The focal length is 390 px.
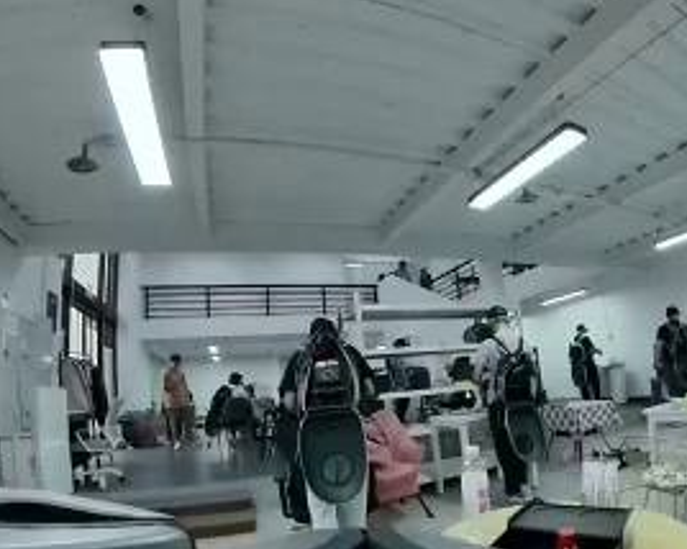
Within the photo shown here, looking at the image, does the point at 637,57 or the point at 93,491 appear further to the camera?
the point at 93,491

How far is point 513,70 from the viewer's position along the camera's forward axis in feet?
7.159

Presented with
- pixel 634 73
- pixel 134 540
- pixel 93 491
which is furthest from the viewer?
pixel 93 491

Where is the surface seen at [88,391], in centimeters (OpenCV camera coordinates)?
(-328.6, 137.6, 436.9)

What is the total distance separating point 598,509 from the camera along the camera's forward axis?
63.0 cm

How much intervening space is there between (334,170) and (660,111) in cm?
262.2

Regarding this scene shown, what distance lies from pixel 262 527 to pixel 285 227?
2.944 m

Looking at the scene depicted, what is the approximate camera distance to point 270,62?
6.999ft

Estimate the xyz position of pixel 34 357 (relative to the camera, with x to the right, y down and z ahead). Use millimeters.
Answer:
(-2659, 613, 2829)

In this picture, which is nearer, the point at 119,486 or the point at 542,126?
the point at 542,126

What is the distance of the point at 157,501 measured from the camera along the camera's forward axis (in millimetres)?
2901

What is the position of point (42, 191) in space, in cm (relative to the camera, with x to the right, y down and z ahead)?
(-260.8, -80.2, 298.8)

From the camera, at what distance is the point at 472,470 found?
0.786 meters

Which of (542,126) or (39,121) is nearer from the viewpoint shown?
(39,121)

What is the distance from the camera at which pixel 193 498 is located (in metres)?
3.004

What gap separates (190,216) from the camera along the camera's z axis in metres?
3.862

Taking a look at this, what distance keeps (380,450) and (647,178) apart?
3580 millimetres

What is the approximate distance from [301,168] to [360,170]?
0.492m

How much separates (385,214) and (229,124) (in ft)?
6.542

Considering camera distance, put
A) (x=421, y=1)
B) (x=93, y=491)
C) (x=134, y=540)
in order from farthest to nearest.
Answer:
(x=93, y=491) > (x=421, y=1) > (x=134, y=540)

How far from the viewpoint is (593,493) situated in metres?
0.764

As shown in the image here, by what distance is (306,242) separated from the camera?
4.238 m

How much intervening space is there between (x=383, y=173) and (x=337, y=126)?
742 millimetres
